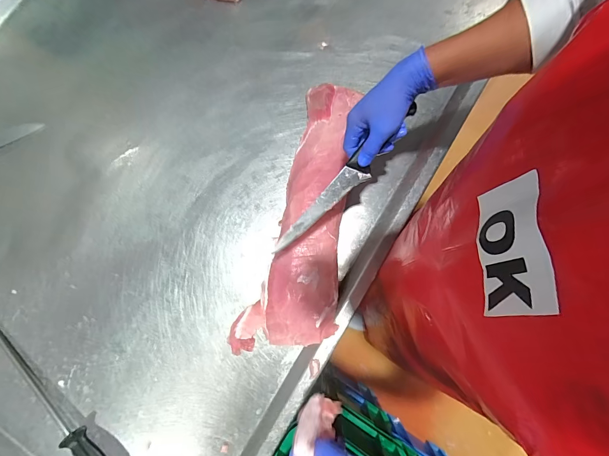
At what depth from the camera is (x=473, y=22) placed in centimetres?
71.9

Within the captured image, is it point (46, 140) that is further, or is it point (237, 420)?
point (46, 140)

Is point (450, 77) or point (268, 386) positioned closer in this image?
point (450, 77)

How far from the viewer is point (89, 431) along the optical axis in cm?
58.0

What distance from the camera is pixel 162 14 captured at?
27.58 inches

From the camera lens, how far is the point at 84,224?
667 millimetres

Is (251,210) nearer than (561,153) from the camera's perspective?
No

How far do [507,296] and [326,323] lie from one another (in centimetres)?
38.4

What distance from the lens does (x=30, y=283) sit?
2.082 ft

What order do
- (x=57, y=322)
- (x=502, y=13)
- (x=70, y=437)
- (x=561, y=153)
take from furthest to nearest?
(x=57, y=322) > (x=70, y=437) > (x=502, y=13) > (x=561, y=153)

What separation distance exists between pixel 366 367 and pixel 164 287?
3.381ft

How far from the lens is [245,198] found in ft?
2.190

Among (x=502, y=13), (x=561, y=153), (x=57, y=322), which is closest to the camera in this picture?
(x=561, y=153)

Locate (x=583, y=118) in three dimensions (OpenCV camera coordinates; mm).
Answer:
(165, -65, 183)

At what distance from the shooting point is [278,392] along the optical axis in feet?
1.884

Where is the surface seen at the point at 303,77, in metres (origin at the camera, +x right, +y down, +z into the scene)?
(-0.003, -0.350, 0.718)

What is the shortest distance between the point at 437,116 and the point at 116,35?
2.465ft

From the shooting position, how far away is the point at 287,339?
0.570 meters

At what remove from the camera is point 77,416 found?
1.931 feet

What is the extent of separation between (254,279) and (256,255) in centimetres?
4.8

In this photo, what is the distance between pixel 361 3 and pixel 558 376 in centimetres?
84.3

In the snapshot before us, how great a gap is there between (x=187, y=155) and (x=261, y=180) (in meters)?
0.180

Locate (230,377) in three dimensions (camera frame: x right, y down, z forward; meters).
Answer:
(-0.142, 0.289, 0.595)
